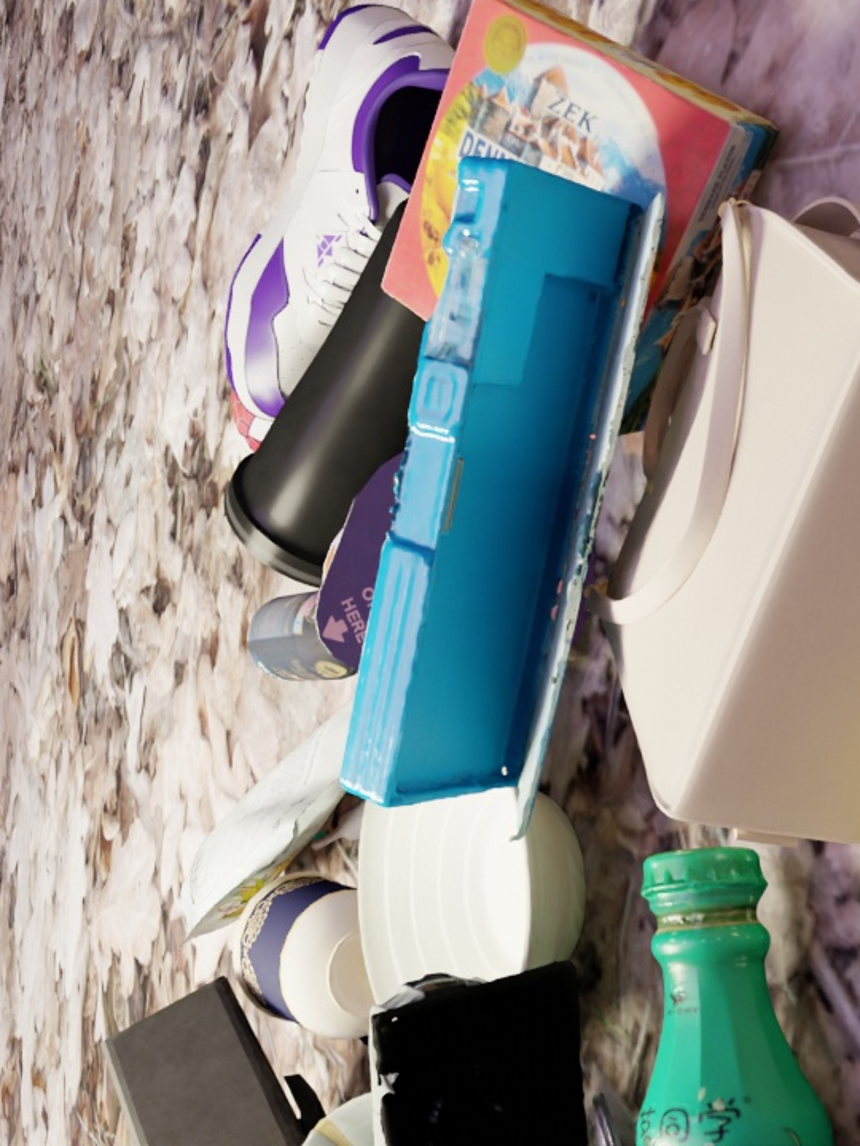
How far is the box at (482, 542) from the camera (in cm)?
55.5
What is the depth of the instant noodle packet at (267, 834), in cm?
88.7
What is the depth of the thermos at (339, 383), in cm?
80.1
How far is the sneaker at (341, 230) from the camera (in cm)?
82.5
